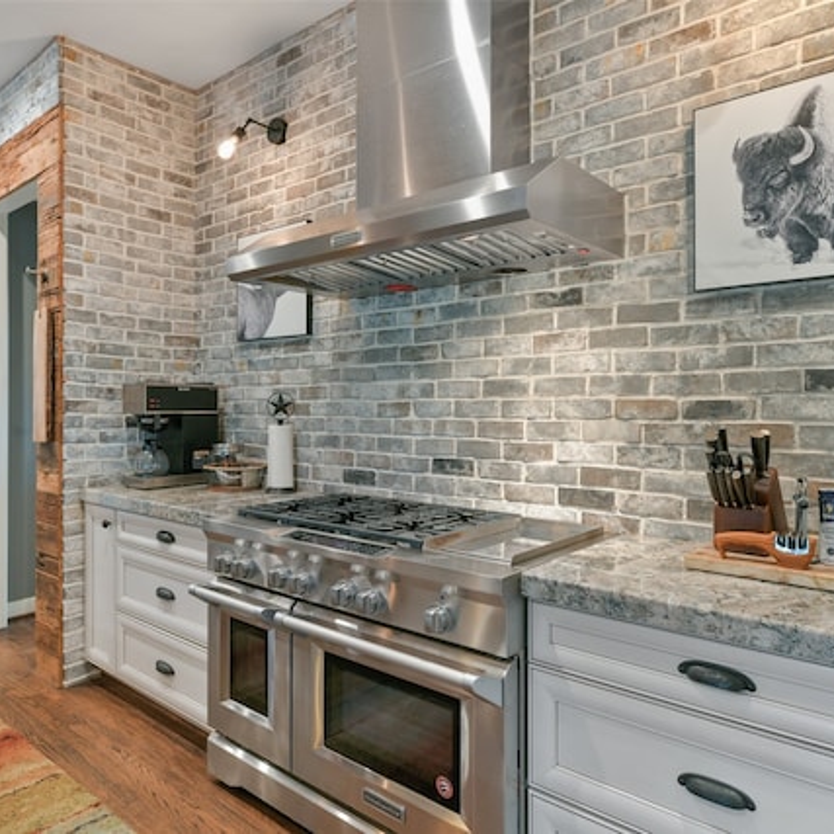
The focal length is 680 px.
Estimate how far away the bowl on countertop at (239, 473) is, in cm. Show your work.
Edge pixels: (206, 475), (266, 473)
True size across the view ≈ 27.0 cm
Size in the image = √((266 - 206)² + (475 - 473)²) = 60 px
Distance from the camera = focal length · true size / size in the image = 680 · 27.0 / 60 = 306.0 cm
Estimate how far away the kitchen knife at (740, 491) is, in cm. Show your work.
Edge pixels: (739, 470), (744, 507)
True size across the view ≈ 8.9 cm
Size in the image = √((744 - 739)² + (507 - 470)²) = 37 px
Distance from the camera = focal length · true size / size in the image = 680 · 8.9 / 37 = 163.6 cm
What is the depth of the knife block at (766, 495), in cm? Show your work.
Edge pixels: (712, 510), (785, 510)
True size across the view ≈ 17.2 cm
Size in the image = 785 - 712 = 73 px
Distance from the camera = focal length · true size / size in the image = 680 · 17.2 / 73 = 160.2 cm
